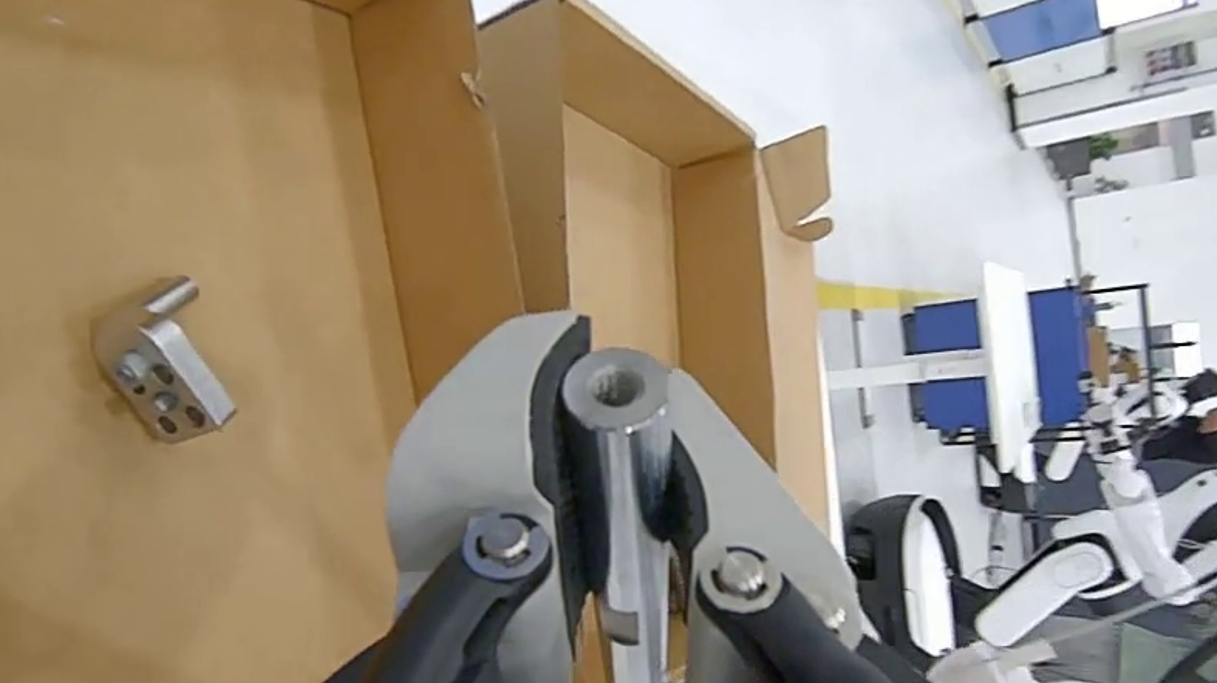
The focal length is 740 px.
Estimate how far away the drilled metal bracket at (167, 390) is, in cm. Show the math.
Actual size ≈ 4.4 cm
Opposite edges: (139, 299), (184, 441)
Size in the image = sqrt((184 - 139)^2 + (441 - 299)^2) = 149 px
Distance from the camera = focal length * actual size / size in the image = 740 * 4.4 / 149 = 21.9 cm
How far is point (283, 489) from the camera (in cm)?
25.9
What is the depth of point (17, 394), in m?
0.194
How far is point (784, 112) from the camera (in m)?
2.545
